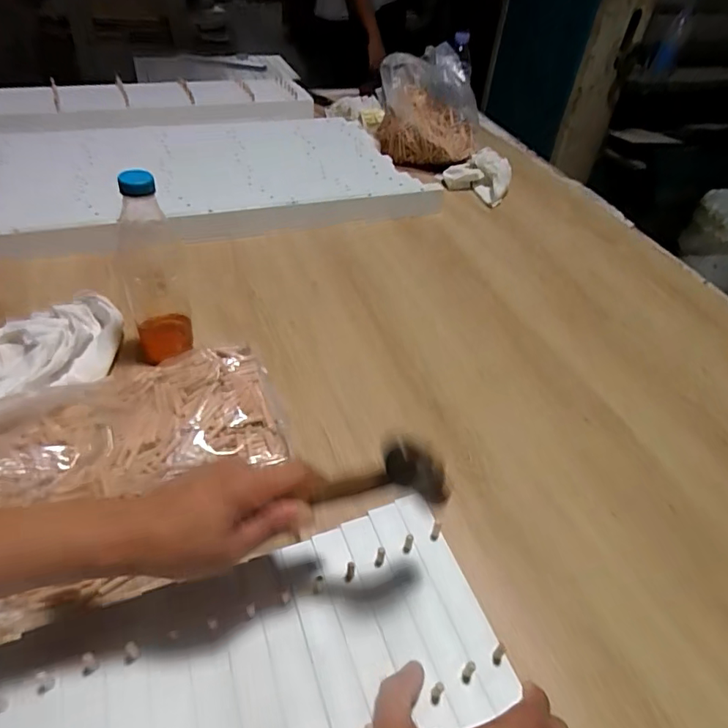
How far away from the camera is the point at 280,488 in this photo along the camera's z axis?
1.047ft

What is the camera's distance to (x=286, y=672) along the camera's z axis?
0.342m

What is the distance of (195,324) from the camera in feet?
2.076

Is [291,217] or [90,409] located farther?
[291,217]

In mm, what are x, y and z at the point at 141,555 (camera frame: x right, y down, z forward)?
(-127, 109, 294)

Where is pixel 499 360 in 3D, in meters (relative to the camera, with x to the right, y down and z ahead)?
(0.169, -0.004, 0.640)

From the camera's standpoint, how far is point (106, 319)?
23.88 inches

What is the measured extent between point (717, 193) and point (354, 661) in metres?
2.383

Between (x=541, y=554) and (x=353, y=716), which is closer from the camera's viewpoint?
(x=353, y=716)

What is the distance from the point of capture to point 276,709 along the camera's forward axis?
327 mm

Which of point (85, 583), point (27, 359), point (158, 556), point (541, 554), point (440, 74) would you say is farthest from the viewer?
point (440, 74)

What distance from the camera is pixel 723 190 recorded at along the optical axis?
6.727 feet

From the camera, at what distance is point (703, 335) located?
2.307 ft

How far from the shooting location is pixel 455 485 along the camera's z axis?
50.7 cm

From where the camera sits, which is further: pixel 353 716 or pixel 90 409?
pixel 90 409

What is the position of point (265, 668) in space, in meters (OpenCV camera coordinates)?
(-0.066, 0.203, 0.343)

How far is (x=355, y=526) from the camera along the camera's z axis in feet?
1.390

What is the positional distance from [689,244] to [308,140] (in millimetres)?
1756

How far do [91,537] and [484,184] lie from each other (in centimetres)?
87.9

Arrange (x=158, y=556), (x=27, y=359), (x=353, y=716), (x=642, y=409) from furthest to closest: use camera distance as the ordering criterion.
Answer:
(x=642, y=409) > (x=27, y=359) > (x=353, y=716) > (x=158, y=556)

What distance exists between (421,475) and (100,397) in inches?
15.65

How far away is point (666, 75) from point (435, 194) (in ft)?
4.546

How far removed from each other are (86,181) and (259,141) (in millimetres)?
303
